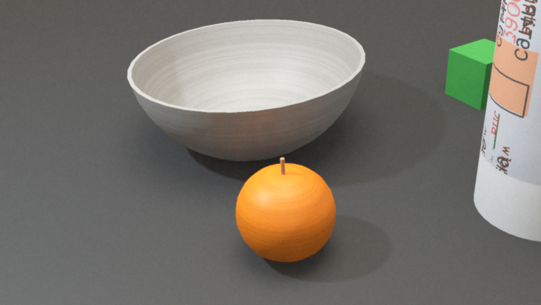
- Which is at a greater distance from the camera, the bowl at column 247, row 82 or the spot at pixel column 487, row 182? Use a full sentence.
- Between the spot at pixel column 487, row 182 and the bowl at column 247, row 82, the one that lies farther from the camera is the bowl at column 247, row 82.
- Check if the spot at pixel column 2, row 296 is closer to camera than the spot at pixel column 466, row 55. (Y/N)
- Y
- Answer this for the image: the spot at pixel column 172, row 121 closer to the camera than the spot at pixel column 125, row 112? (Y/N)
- Y
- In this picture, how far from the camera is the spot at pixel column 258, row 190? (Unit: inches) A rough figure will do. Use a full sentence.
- Seen from the camera, the spot at pixel column 258, row 190 lies at a depth of 13 inches.
